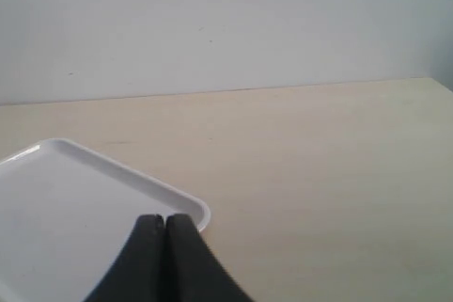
how far the tray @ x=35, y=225 from gripper fingers
[A] 14 inches
[B] 25 inches
Answer: A
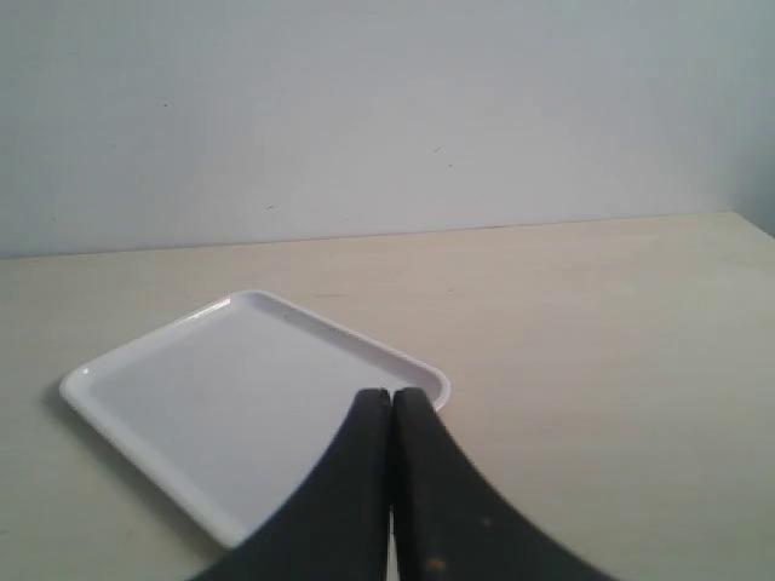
how far the tray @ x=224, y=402 from gripper fingers
[A] 14 inches
[B] 30 inches
Answer: A
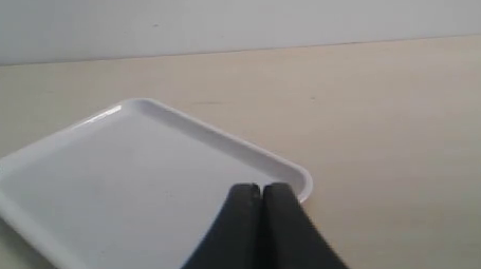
how far the tray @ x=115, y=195 from gripper fingers
[A] 23 inches
[B] 14 inches
Answer: B
